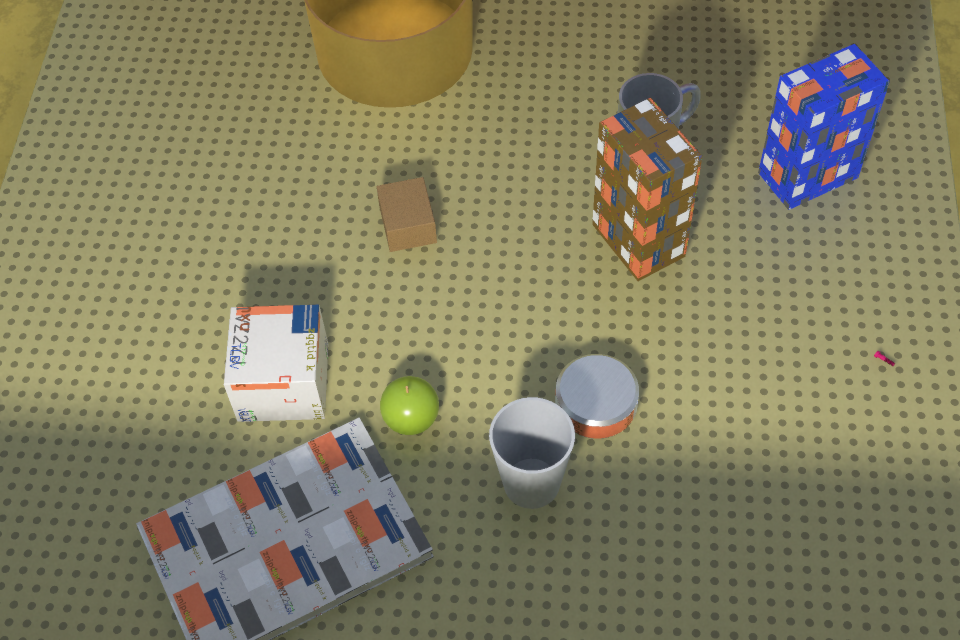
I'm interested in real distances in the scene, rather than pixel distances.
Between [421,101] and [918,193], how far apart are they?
589 mm

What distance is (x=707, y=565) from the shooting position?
4.361 ft

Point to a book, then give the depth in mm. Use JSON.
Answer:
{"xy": [285, 540], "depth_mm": 1336}

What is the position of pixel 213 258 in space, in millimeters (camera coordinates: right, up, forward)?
(-299, 69, 1542)

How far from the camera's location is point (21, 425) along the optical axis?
1434 mm

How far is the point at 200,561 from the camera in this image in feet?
4.354

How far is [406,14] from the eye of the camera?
1.731 m

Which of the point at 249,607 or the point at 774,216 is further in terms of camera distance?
the point at 774,216

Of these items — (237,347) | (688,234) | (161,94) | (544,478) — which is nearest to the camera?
(544,478)

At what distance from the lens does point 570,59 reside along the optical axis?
168.7 centimetres

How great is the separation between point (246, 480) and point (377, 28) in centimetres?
63.8

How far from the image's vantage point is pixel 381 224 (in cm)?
156.0

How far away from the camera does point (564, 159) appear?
1.603 metres

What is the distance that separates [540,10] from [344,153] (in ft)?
1.073

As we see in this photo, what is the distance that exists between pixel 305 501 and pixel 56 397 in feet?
1.005

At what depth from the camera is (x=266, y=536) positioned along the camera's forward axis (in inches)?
52.73

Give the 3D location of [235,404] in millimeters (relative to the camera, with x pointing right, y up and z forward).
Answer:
(-249, -86, 1397)

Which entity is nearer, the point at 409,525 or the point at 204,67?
the point at 409,525
